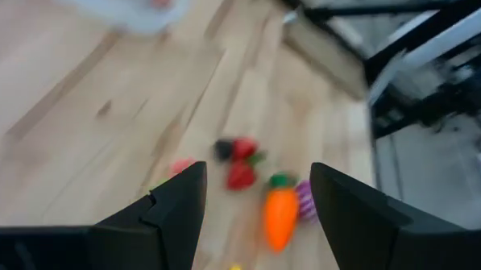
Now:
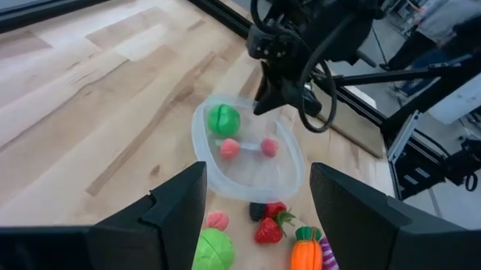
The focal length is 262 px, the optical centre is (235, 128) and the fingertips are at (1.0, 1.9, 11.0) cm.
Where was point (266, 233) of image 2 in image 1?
[238, 178]
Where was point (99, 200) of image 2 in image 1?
[28, 142]
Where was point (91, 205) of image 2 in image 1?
[17, 151]
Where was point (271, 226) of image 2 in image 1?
[243, 169]
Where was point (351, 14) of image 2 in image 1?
out of view
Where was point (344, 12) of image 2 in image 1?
out of view
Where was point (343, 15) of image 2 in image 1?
out of view
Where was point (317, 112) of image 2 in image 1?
[302, 50]
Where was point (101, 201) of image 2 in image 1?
[31, 143]
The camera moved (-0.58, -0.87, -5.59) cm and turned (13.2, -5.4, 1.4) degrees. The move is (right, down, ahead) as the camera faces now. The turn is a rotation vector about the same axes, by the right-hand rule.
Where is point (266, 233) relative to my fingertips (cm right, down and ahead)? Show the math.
Match in image 1: (238, 178)
Lens distortion: small
Corrected for the turn = (238, 178) rotated by (-13.2, 5.4, -1.4) degrees = (266, 245)
Shift in y = 245 - 233 = 12 px
Pixels from centre = 245 - 128 = 117 px
Depth = (focal length · move down - pixels from centre · move ahead) / shift = (262 · (-0.87) - 117 · (-5.59)) / 12 = (-227.94 - (-654.03)) / 12 = 426.09 / 12 = 35.5 cm
Right of the camera = (x - centre x) · depth / focal length = (266 - 235) · 35.5 / 262 = 4.2 cm
Down from the camera = (y - centre y) · depth / focal length = (233 - 128) · 35.5 / 262 = 14.2 cm
From the fingertips = (right, down, depth) - fingertips = (4.2, 14.2, 35.5) - (1.0, 1.9, 11.0) = (3.2, 12.3, 24.5) cm
Between the fingers? no
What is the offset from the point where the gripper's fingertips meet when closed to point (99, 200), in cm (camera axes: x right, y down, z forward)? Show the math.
Match in image 1: (28, 142)
Lens distortion: small
Corrected for the turn = (28, 142) rotated by (-13.2, 5.4, -1.4) degrees = (59, 206)
Shift in x = 59 - 99 = -40 px
Pixels from centre = 59 - 235 = -176 px
Depth = (focal length · move right - pixels from centre · move ahead) / shift = (262 · (-0.58) - (-176) · (-5.59)) / (-40) = (-151.96 - 983.84) / (-40) = -1135.8 / (-40) = 28.4 cm
Right of the camera ≈ -14.9 cm
Down from the camera ≈ 7.9 cm
From the fingertips = (right, down, depth) - fingertips = (-14.9, 7.9, 28.4) - (1.0, 1.9, 11.0) = (-15.9, 6.0, 17.4) cm
Between the fingers? no
